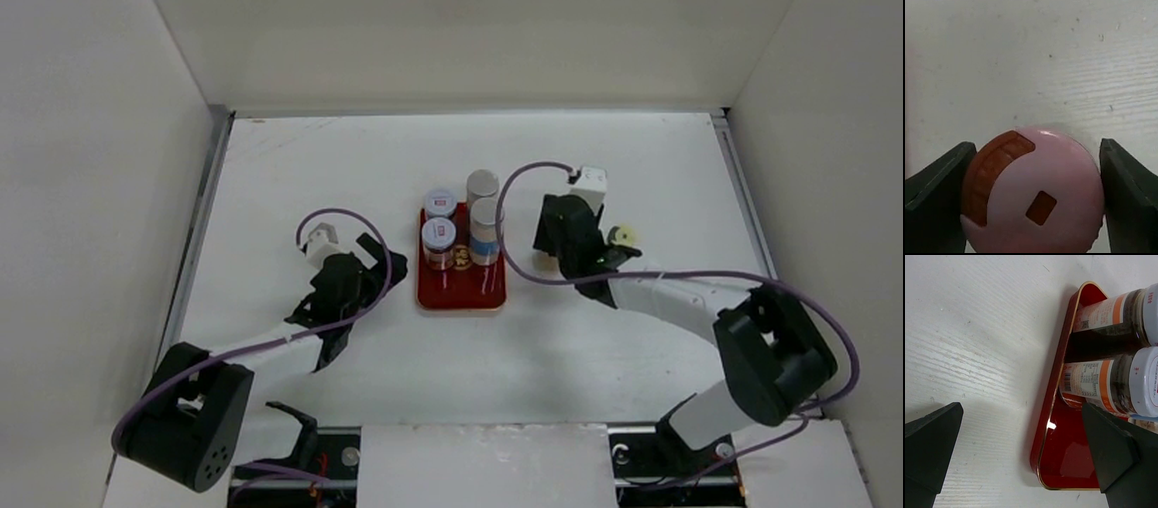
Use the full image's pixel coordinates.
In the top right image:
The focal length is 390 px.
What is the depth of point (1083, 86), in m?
0.238
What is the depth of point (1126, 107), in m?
0.233
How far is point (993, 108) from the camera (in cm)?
24.1
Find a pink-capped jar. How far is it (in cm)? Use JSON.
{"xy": [1032, 202], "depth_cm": 11.3}
